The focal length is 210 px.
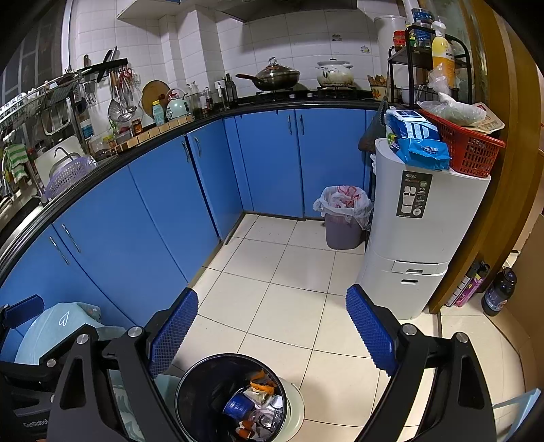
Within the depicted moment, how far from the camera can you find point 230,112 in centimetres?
107.8

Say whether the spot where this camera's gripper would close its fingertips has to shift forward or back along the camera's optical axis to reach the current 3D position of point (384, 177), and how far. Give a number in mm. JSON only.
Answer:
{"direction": "forward", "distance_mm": 335}

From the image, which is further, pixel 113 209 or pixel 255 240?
pixel 255 240

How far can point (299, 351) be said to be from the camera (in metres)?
0.74

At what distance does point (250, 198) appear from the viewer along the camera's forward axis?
1453mm

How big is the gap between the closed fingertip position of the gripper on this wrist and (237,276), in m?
1.02

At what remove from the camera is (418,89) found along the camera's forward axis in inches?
16.02

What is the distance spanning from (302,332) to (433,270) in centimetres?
57.5

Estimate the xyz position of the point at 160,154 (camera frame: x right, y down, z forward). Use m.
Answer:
(-0.475, -0.330, 0.765)

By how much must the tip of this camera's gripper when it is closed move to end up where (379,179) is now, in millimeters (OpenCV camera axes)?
(295, -179, 378)

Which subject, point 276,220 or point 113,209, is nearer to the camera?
point 113,209

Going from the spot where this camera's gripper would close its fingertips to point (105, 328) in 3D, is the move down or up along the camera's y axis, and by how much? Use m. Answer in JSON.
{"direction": "down", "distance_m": 0.163}

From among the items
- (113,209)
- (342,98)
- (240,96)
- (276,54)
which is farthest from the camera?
(240,96)

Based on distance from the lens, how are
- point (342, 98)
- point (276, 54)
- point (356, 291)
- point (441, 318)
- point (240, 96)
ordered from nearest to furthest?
1. point (356, 291)
2. point (441, 318)
3. point (342, 98)
4. point (276, 54)
5. point (240, 96)

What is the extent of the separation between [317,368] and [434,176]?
2.470 feet

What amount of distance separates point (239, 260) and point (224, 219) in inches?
11.26

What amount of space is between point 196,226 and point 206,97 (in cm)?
98.1

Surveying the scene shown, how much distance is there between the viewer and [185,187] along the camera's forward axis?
0.95 metres

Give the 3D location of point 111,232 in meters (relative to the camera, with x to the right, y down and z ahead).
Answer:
(-0.578, 0.003, 0.593)

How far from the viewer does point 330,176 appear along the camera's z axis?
3.744 ft

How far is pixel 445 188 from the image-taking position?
369mm

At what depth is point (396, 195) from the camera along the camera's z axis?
1.477 feet

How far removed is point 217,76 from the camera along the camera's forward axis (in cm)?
126.9

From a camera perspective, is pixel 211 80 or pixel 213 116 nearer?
pixel 213 116

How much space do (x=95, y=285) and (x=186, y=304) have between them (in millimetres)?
742

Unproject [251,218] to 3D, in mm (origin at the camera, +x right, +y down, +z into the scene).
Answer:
(-144, -92, 1522)

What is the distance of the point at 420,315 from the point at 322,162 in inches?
37.41
